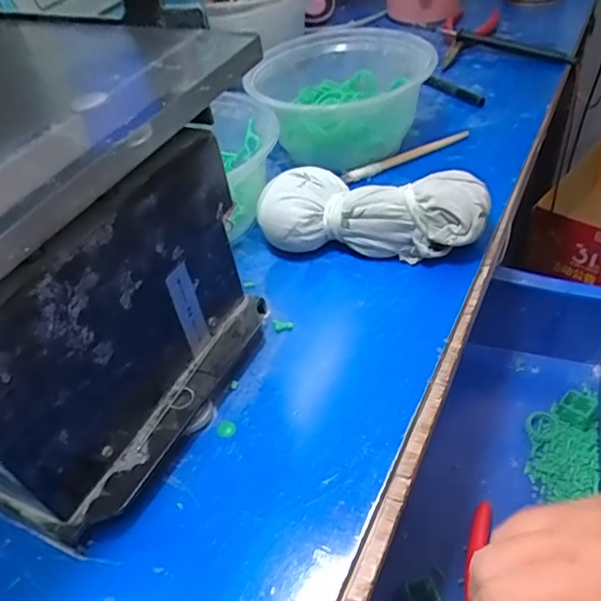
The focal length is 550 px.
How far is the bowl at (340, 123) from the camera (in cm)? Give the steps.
Opposite edges: (244, 76), (430, 75)
True size ~ 14.1 cm
Apparent size = sqrt((430 - 244)**2 + (76 - 75)**2) = 186 px
Distance = focal length * true size / apparent size = 550 * 14.1 / 186 = 41.7 cm
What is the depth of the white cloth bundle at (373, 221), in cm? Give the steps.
Opposite edges: (256, 210), (488, 218)
True size ~ 14.3 cm
Apparent size = sqrt((488 - 256)**2 + (218 - 210)**2) = 232 px
Distance = focal length * true size / apparent size = 550 * 14.3 / 232 = 33.9 cm
